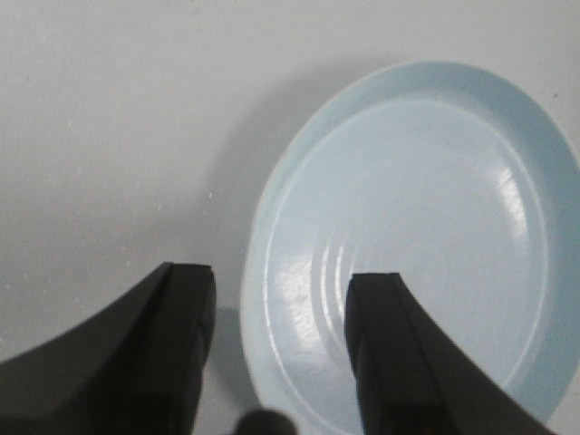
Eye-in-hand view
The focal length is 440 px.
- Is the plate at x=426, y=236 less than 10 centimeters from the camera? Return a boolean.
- False
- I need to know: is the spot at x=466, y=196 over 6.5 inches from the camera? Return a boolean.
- True
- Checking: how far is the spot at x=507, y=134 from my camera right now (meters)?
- About 0.225 meters
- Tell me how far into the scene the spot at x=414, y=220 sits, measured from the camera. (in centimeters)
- About 20.7 centimeters
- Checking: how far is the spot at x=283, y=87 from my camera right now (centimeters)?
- About 18.3 centimeters
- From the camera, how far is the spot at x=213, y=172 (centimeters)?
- About 17.4 centimeters
